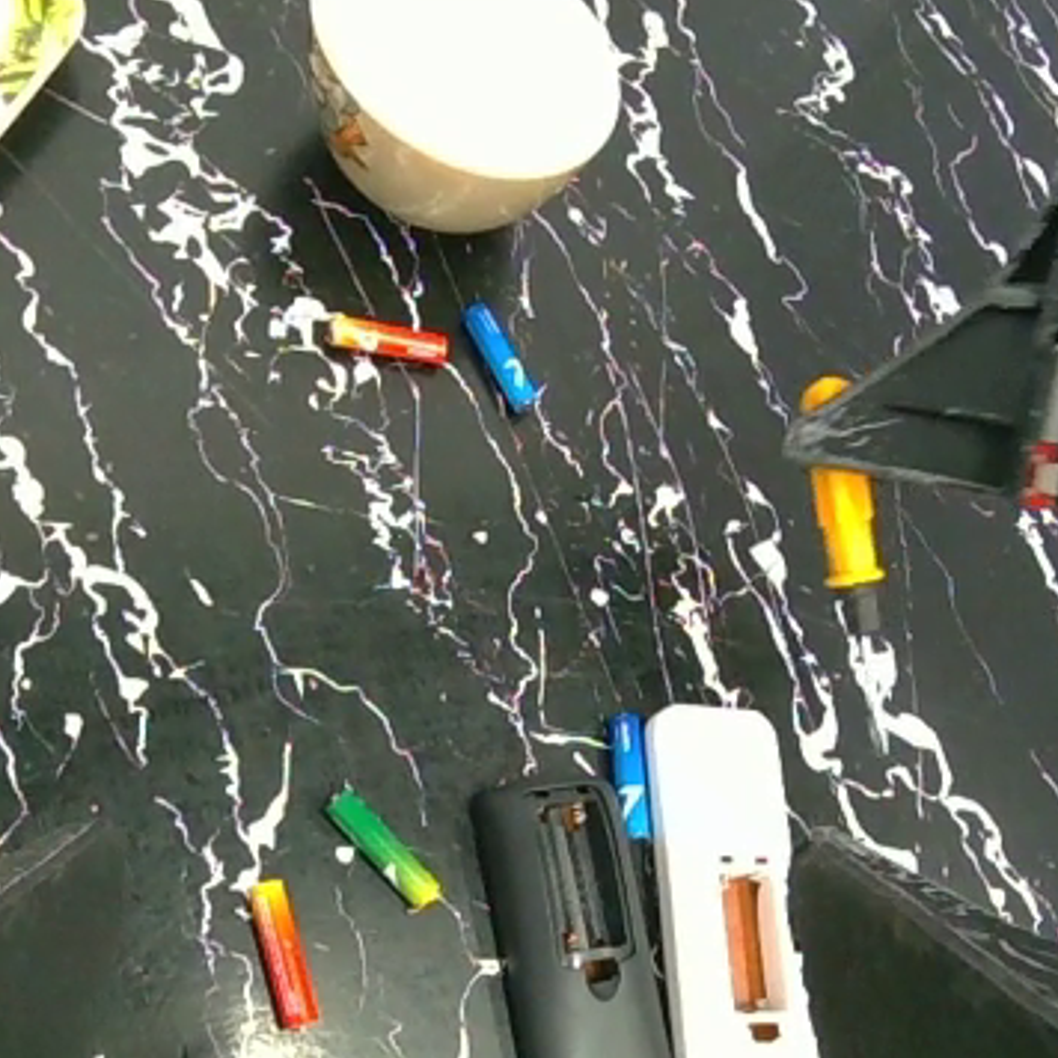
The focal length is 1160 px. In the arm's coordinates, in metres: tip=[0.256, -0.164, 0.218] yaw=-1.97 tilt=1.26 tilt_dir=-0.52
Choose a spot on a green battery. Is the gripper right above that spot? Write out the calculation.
Green battery: pixel (387, 848)
Where the gripper would land: (211, 1012)
Error right in the image ≈ 0.048 m
Error up in the image ≈ 0.051 m
Image right, in the arm's axes = (cos(yaw), sin(yaw)) = (cos(-1.97), sin(-1.97)) = (-0.389, -0.921)
Image up, in the arm's axes = (-sin(yaw), cos(yaw)) = (0.921, -0.389)
Move = error right × image right + error up × image up = 0.048 × (-0.389, -0.921) + 0.051 × (0.921, -0.389) = (0.028, -0.064) m
Target = tip + move = (0.256, -0.164) + (0.028, -0.064) = (0.284, -0.228) m
Length of the move = √(0.028² + (-0.064)²) = 0.070 m
Lined up (within 0.02 m)? 0.070 ≥ 0.02, so no
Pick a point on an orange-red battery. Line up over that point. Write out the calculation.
Orange-red battery: pixel (283, 952)
Where the gripper would land: (211, 1012)
Error right in the image ≈ 0.018 m
Error up in the image ≈ 0.017 m
Image right, in the arm's axes = (cos(yaw), sin(yaw)) = (cos(-1.97), sin(-1.97)) = (-0.389, -0.921)
Image up, in the arm's axes = (-sin(yaw), cos(yaw)) = (0.921, -0.389)
Move = error right × image right + error up × image up = 0.018 × (-0.389, -0.921) + 0.017 × (0.921, -0.389) = (0.009, -0.023) m
Target = tip + move = (0.256, -0.164) + (0.009, -0.023) = (0.265, -0.187) m
Length of the move = √(0.009² + (-0.023)²) = 0.025 m
Lined up to begin with (within 0.02 m)? 0.025 ≥ 0.02, so no
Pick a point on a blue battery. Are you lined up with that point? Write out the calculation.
Blue battery: pixel (628, 774)
Where the gripper would land: (211, 1012)
Error right in the image ≈ 0.132 m
Error up in the image ≈ 0.084 m
Image right, in the arm's axes = (cos(yaw), sin(yaw)) = (cos(-1.97), sin(-1.97)) = (-0.389, -0.921)
Image up, in the arm's axes = (-sin(yaw), cos(yaw)) = (0.921, -0.389)
Move = error right × image right + error up × image up = 0.132 × (-0.389, -0.921) + 0.084 × (0.921, -0.389) = (0.026, -0.154) m
Target = tip + move = (0.256, -0.164) + (0.026, -0.154) = (0.282, -0.318) m
Length of the move = √(0.026² + (-0.154)²) = 0.156 m
Lined up (within 0.02 m)? 0.156 ≥ 0.02, so no
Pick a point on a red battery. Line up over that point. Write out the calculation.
Red battery: pixel (390, 340)
Where the gripper would land: (211, 1012)
Error right in the image ≈ 0.041 m
Error up in the image ≈ 0.235 m
Image right, in the arm's axes = (cos(yaw), sin(yaw)) = (cos(-1.97), sin(-1.97)) = (-0.389, -0.921)
Image up, in the arm's axes = (-sin(yaw), cos(yaw)) = (0.921, -0.389)
Move = error right × image right + error up × image up = 0.041 × (-0.389, -0.921) + 0.235 × (0.921, -0.389) = (0.200, -0.129) m
Target = tip + move = (0.256, -0.164) + (0.200, -0.129) = (0.456, -0.293) m
Length of the move = √(0.200² + (-0.129)²) = 0.238 m
Lined up to begin with (within 0.02 m)? 0.238 ≥ 0.02, so no
